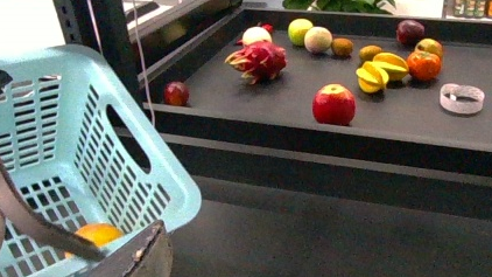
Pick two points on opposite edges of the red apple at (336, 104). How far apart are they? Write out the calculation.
Actual size: about 8.9 cm
Endpoints: (313, 104), (355, 104)
Size in pixels = 355 - 313 = 42 px
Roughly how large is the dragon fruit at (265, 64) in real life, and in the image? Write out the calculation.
Actual size: about 11.1 cm
Endpoints: (244, 47), (278, 75)
Size in pixels = sqrt((278 - 244)^2 + (75 - 47)^2) = 44 px
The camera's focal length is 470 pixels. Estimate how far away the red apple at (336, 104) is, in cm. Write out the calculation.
Depth = focal length * actual size / size in pixels = 470 * 8.9 / 42 = 99.6 cm
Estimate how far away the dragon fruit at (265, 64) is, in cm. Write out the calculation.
Depth = focal length * actual size / size in pixels = 470 * 11.1 / 44 = 118.6 cm
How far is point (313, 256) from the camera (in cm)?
68.0
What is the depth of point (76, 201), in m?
0.62
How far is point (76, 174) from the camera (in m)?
0.62
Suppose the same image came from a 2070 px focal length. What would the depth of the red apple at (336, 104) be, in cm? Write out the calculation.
Depth = focal length * actual size / size in pixels = 2070 * 8.9 / 42 = 438.6 cm
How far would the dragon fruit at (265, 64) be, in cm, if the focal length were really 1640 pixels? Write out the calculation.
Depth = focal length * actual size / size in pixels = 1640 * 11.1 / 44 = 413.7 cm
